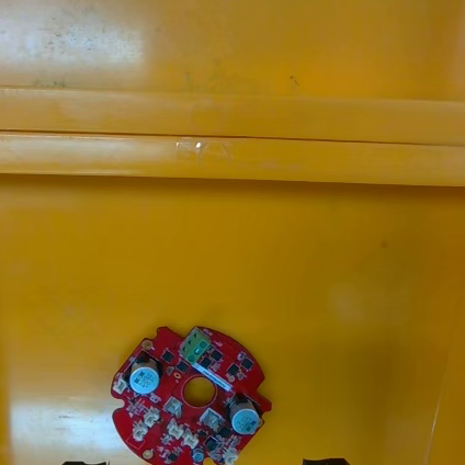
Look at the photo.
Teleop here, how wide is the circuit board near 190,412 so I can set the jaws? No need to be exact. I'd put it at 9cm.
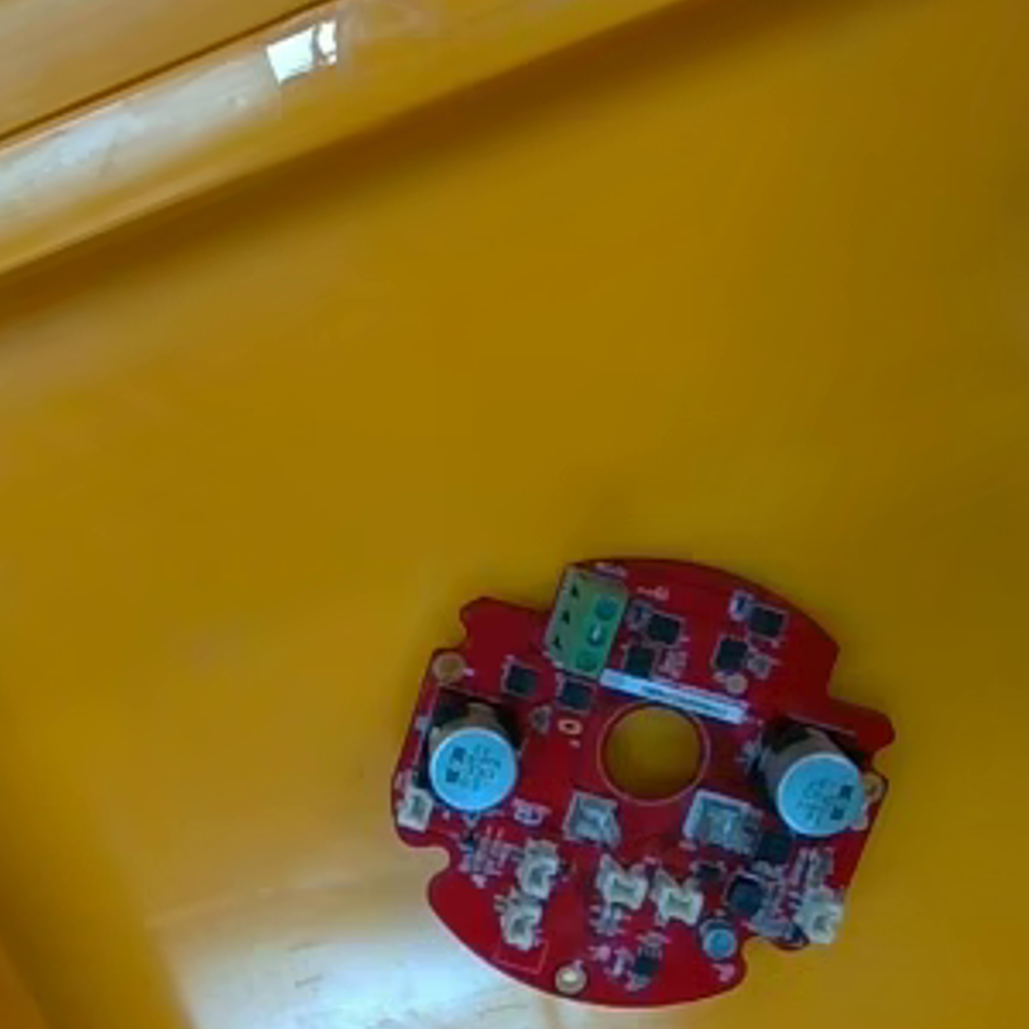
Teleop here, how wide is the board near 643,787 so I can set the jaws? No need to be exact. I'd put it at 9cm.
